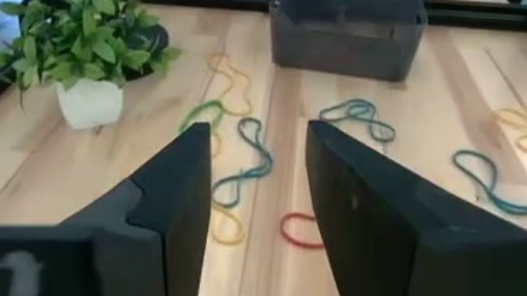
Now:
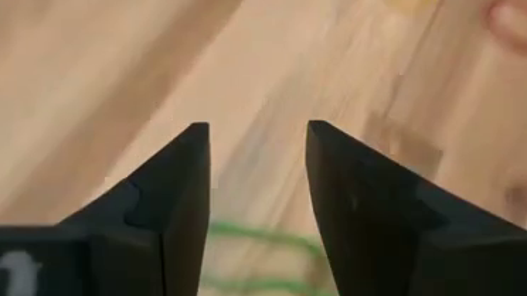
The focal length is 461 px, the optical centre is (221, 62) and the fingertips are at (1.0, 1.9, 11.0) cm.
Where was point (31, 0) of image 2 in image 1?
out of view
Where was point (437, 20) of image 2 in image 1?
[250, 245]
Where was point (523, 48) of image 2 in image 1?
[306, 246]
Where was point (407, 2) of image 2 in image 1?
[226, 238]
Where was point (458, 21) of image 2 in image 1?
[264, 241]
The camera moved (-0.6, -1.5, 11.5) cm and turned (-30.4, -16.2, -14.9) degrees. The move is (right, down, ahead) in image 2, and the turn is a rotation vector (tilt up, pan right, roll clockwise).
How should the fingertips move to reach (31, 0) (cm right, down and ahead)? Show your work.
Match in image 1: out of view, so can't triangulate
Estimated depth ≈ 27.2 cm
Right of the camera = (x - centre x) · depth / focal length = (31 - 221) · 27.2 / 461 = -11.2 cm
Down from the camera = (y - centre y) · depth / focal length = (0 - 62) · 27.2 / 461 = -3.7 cm
From the fingertips = (right, down, depth) - fingertips = (-11.2, -3.7, 27.2) - (1.0, 1.9, 11.0) = (-12.2, -5.6, 16.2) cm
If I closed now, would that point be between the fingertips? no
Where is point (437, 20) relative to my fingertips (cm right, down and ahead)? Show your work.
Match in image 1: (250, 245)
Lens distortion: small
With the camera's turn undone = (250, 245) rotated by (30.4, 16.2, 14.9) degrees = (365, 13)
Parallax in x = 365 - 437 = -72 px
Pixels from centre = 365 - 221 = 144 px
Depth = (focal length · move right - pixels from centre · move ahead) / parallax = (461 · (-0.6) - 144 · 11.5) / (-72) = (-276.6 - 1656) / (-72) = -1932.6 / (-72) = 26.8 cm
Right of the camera = (x - centre x) · depth / focal length = (437 - 221) · 26.8 / 461 = 12.6 cm
Down from the camera = (y - centre y) · depth / focal length = (20 - 62) · 26.8 / 461 = -2.4 cm
From the fingertips = (right, down, depth) - fingertips = (12.6, -2.4, 26.8) - (1.0, 1.9, 11.0) = (11.6, -4.3, 15.8) cm
If I closed now, would that point be between the fingertips? no
